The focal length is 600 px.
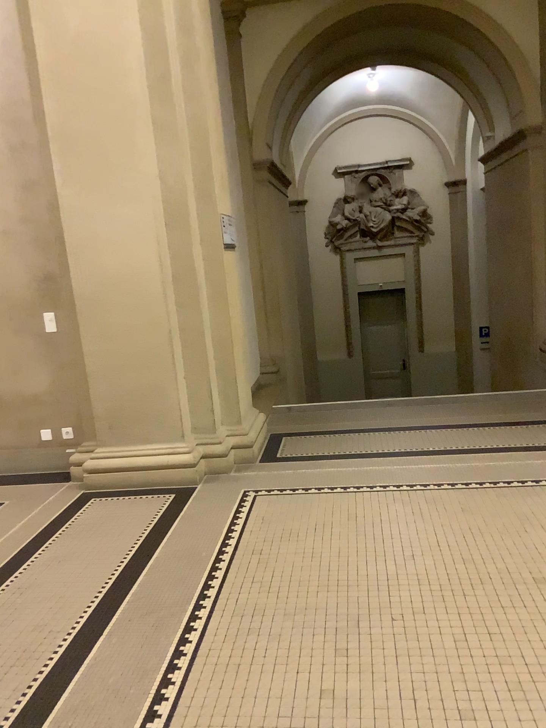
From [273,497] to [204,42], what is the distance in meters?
3.10

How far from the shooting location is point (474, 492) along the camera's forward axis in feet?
11.7

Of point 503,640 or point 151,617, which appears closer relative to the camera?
point 503,640

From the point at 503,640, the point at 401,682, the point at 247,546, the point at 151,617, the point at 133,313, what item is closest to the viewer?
the point at 401,682

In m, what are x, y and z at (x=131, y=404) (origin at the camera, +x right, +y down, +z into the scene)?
(-0.98, 0.33, 4.18)

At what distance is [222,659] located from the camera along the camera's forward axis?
2.27 m

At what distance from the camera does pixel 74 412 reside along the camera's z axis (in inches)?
183

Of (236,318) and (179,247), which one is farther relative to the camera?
(236,318)

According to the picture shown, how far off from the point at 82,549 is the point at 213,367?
1609 mm

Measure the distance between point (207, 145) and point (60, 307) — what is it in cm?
160

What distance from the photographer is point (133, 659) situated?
7.59 feet

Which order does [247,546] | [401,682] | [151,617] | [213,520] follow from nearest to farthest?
[401,682] < [151,617] < [247,546] < [213,520]

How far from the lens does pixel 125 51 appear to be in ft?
12.6

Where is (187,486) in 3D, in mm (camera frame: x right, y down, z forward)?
(-568, 881, 4082)

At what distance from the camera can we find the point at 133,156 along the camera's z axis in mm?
3912

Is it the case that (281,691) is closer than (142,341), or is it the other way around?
(281,691)

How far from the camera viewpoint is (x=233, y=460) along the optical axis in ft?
14.5

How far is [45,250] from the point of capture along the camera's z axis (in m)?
4.44

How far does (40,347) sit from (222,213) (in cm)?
171

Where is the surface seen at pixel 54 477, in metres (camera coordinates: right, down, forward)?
(-1.67, 0.93, 4.63)

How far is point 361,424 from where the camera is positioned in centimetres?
496

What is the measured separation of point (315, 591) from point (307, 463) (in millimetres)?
1659

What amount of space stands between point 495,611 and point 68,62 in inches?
153
